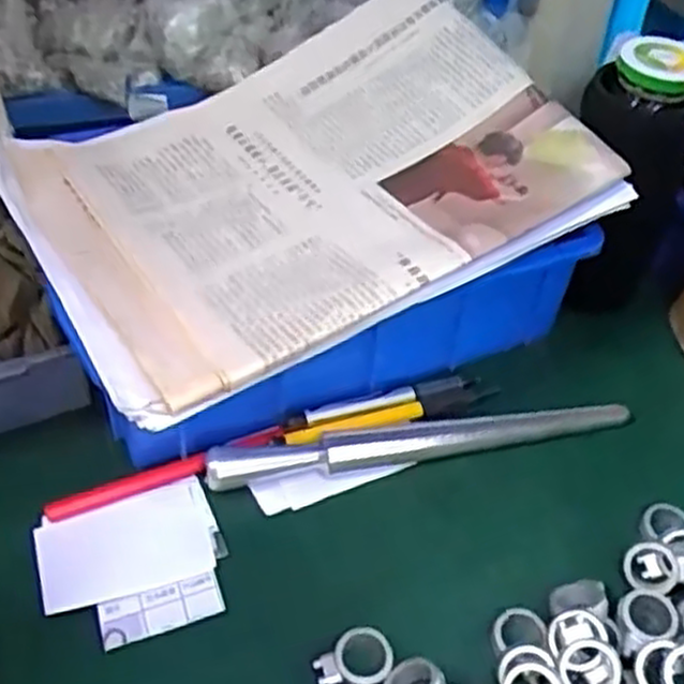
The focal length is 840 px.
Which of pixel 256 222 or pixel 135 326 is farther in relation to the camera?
pixel 256 222

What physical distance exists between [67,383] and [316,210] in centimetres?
16.8

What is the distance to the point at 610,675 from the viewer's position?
36.9 cm

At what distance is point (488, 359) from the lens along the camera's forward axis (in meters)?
0.53

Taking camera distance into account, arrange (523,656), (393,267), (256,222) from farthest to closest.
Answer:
(256,222) → (393,267) → (523,656)

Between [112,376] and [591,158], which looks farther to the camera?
[591,158]

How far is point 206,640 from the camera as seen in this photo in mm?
392

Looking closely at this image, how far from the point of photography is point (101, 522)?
1.413ft

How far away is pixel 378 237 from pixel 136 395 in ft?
0.50

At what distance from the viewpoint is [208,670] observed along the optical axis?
0.38 m

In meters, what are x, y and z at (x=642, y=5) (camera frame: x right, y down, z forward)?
(0.741, -0.829, 1.996)

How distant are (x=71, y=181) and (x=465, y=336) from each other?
0.796ft

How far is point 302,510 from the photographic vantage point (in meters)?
0.45

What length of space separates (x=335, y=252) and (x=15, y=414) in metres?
0.20

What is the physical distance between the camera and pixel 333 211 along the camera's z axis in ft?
1.51

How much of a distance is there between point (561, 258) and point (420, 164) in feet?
0.32

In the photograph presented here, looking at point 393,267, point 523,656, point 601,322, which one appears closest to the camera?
point 523,656

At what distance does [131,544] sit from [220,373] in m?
0.11

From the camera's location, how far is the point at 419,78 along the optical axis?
1.689 ft

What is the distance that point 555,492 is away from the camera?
18.42 inches

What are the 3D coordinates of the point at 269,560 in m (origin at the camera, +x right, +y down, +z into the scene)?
(-0.036, 0.109, 0.425)

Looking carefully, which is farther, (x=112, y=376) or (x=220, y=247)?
(x=220, y=247)

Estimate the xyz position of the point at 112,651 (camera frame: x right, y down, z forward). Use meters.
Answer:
(-0.102, 0.138, 0.385)
